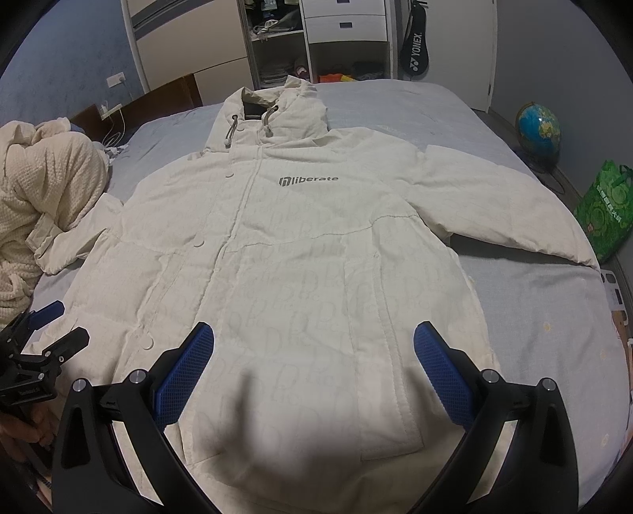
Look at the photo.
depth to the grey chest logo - 31.3 centimeters
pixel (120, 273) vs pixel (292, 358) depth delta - 9.0 centimeters
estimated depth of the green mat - Not in this picture
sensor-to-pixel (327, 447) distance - 10.6 centimeters
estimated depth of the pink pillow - No pink pillow visible
